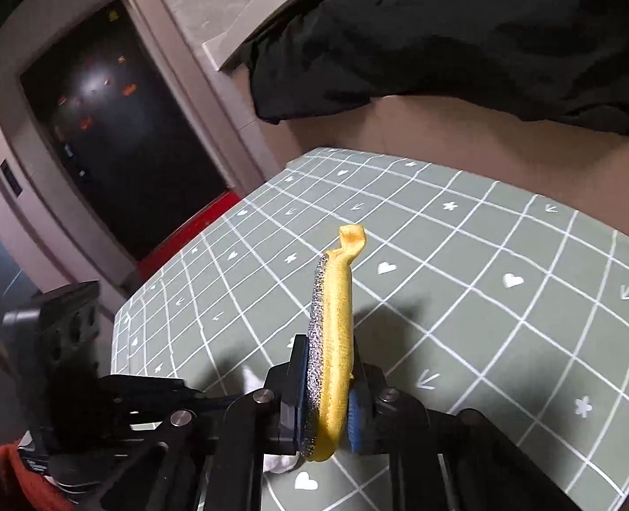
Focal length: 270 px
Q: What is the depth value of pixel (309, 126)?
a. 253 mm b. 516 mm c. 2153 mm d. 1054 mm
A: b
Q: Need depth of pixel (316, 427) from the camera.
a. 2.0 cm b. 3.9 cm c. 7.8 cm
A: c
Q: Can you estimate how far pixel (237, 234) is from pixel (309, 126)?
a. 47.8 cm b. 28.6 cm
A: b
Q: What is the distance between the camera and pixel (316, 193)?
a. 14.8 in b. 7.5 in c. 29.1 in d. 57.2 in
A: a
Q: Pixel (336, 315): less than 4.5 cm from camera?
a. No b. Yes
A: a
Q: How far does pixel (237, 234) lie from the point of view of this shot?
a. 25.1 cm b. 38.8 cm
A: b
